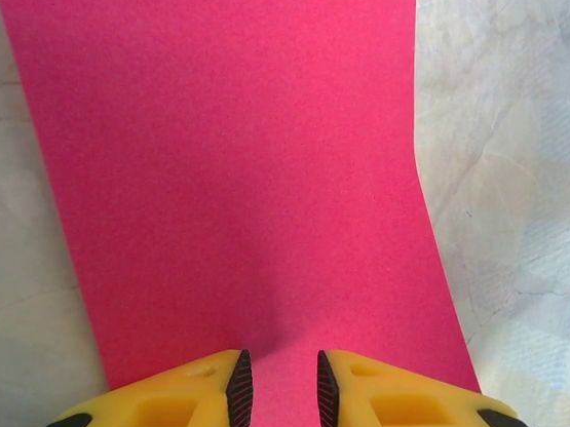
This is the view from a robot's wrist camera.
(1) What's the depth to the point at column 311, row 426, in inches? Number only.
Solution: 4.2
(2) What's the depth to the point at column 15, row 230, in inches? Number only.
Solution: 2.3
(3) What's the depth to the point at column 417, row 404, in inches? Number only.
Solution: 2.7
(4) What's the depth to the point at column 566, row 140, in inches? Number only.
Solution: 8.0
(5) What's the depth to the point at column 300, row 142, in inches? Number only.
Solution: 3.5
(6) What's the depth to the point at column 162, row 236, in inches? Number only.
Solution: 2.9
